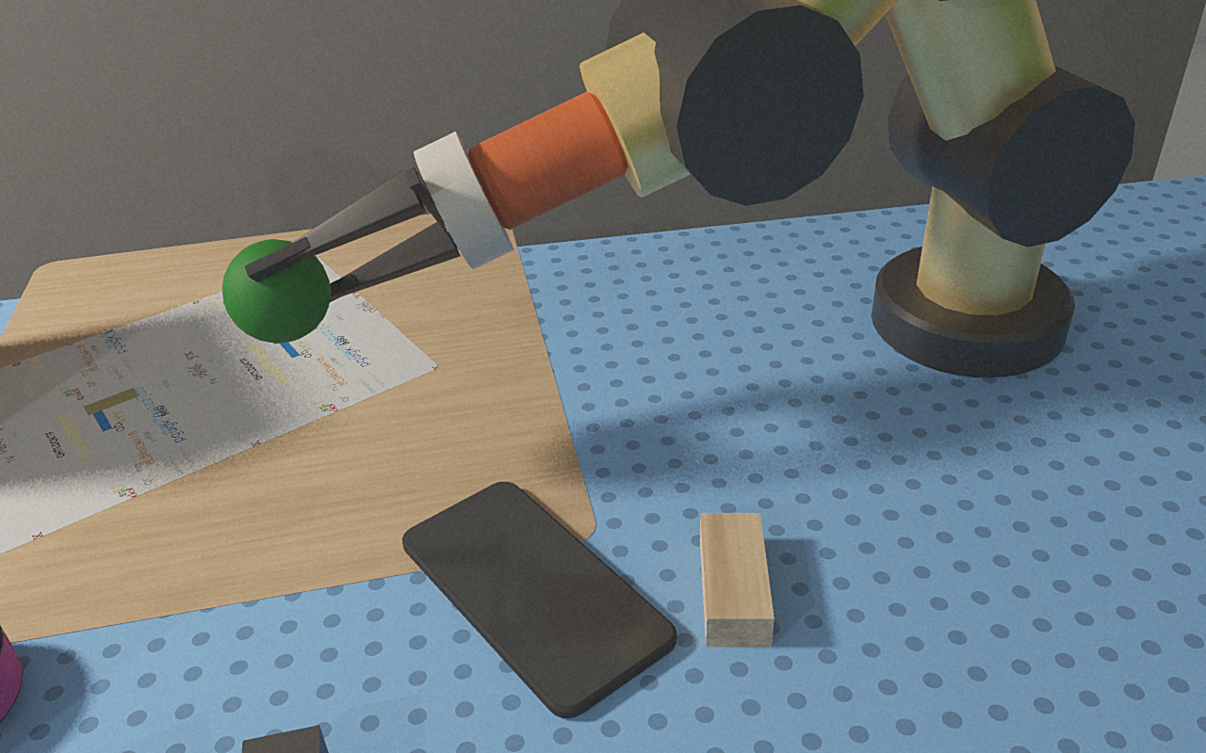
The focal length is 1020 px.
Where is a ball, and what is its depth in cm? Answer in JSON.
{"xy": [276, 296], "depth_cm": 52.9}
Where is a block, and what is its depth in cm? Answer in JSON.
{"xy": [735, 581], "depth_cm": 52.4}
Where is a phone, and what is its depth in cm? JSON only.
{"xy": [540, 598], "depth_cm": 53.7}
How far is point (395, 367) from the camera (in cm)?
72.9
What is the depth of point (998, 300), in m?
0.69
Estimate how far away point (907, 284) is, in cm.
72.8
